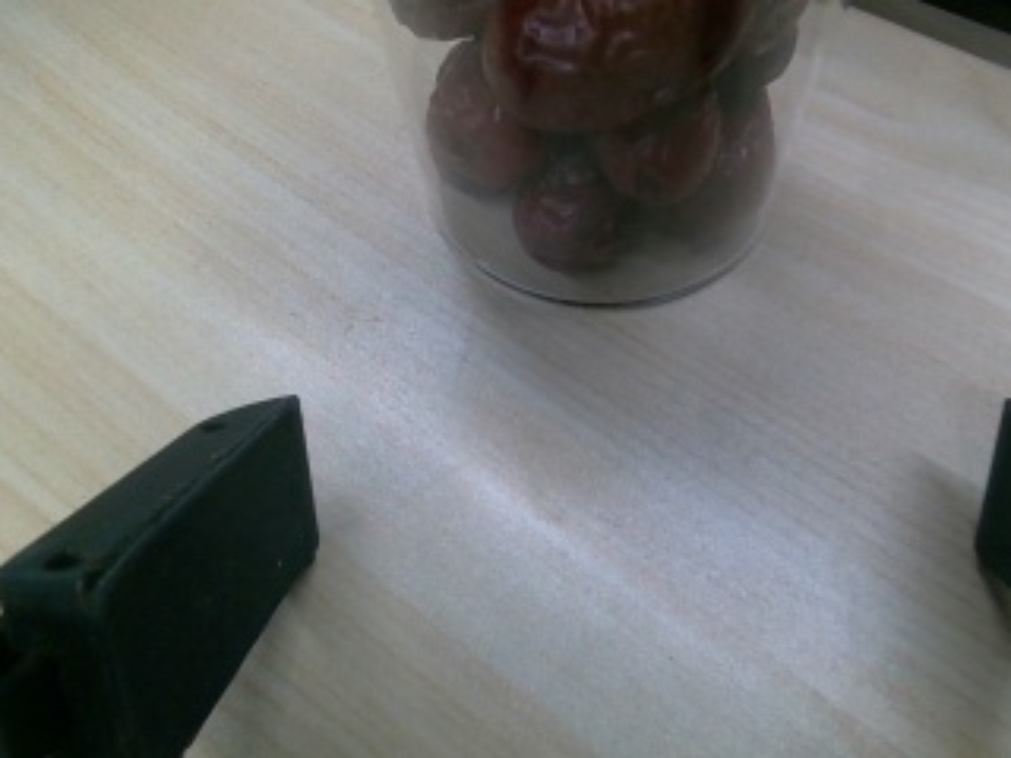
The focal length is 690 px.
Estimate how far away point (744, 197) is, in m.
0.10
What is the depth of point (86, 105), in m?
0.14
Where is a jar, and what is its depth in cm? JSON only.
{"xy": [601, 118], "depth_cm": 8.1}
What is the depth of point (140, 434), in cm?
10.4
